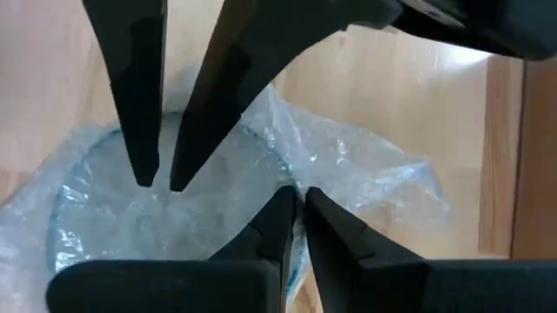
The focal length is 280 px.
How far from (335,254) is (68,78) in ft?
0.532

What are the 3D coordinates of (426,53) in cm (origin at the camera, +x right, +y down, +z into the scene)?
(10.3, -7.2, 19.5)

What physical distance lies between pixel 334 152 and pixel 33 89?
0.167 metres

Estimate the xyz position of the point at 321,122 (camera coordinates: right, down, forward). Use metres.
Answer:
(0.027, -0.022, 0.177)

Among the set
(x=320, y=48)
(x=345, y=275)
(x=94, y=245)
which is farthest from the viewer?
(x=320, y=48)

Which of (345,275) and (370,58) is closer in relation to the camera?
(345,275)

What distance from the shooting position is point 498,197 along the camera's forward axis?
0.213 m

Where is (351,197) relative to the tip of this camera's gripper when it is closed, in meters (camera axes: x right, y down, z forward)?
(0.031, 0.005, 0.054)

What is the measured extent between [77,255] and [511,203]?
0.280 metres

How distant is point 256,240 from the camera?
0.067 m

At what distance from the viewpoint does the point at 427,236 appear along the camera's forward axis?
199 millimetres

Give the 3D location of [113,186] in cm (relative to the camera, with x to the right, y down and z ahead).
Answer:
(-6.9, 1.2, 11.7)

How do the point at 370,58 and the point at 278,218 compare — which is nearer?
the point at 278,218

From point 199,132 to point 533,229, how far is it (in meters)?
0.270

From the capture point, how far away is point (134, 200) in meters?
0.119

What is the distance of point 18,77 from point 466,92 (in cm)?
27.6

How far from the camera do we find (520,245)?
0.217 metres

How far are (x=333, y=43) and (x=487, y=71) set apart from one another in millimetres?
122

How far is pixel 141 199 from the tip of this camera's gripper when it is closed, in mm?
69

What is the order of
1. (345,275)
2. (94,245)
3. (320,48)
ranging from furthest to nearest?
(320,48), (94,245), (345,275)

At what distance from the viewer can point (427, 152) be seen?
19.7 centimetres

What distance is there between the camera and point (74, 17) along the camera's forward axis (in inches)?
5.82

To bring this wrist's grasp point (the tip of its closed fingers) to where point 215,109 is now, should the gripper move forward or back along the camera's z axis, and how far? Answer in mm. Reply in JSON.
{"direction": "back", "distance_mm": 36}

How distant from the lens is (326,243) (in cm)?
7.5

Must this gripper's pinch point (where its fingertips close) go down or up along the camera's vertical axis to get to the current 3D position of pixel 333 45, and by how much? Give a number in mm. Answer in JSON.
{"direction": "up", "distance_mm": 90}

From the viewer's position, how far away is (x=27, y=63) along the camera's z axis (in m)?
0.144
